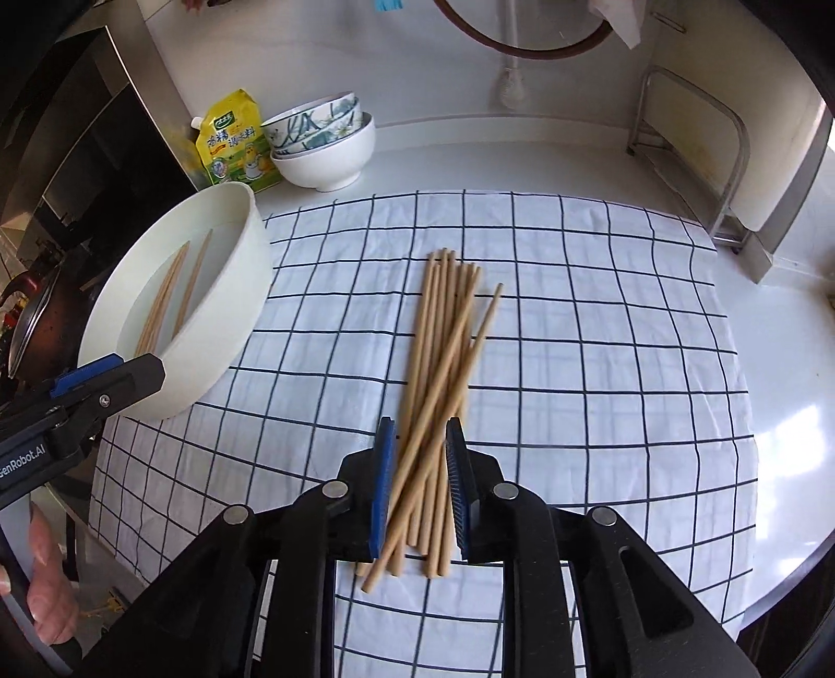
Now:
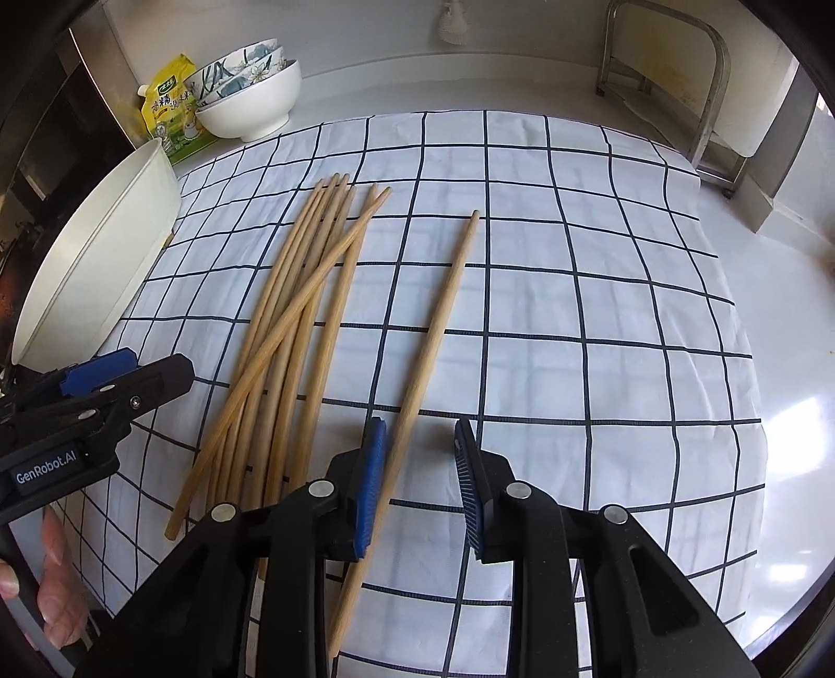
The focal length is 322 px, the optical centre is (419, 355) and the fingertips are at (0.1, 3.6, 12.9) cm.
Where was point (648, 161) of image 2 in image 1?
[678, 243]
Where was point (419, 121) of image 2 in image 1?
[509, 203]
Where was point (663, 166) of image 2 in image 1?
[691, 246]
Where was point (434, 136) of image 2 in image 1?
[521, 219]
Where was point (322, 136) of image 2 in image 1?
[420, 206]
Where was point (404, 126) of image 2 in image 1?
[497, 207]
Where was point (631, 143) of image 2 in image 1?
[666, 225]
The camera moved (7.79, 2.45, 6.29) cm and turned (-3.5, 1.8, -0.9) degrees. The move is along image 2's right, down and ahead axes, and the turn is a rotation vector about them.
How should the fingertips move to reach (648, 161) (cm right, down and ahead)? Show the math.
Same point in image 1: (678, 243)
Lens distortion: too large to triangulate
Depth ≈ 15.9 cm
Right of the camera ≈ 16.9 cm
Down from the camera ≈ -14.3 cm
From the fingertips = (right, down, depth) − fingertips = (16.9, -14.3, 15.9) − (0.1, 3.6, 12.9) = (16.8, -17.9, 3.0) cm
Is that point where the fingertips would close? no
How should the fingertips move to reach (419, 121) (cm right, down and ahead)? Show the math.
Same point in image 1: (509, 203)
Lens distortion: too large to triangulate
Depth ≈ 20.1 cm
Right of the camera ≈ 0.0 cm
Down from the camera ≈ -18.2 cm
From the fingertips = (right, down, depth) − fingertips = (0.0, -18.2, 20.1) − (0.1, 3.6, 12.9) = (-0.1, -21.8, 7.2) cm
Is that point where the fingertips would close? no
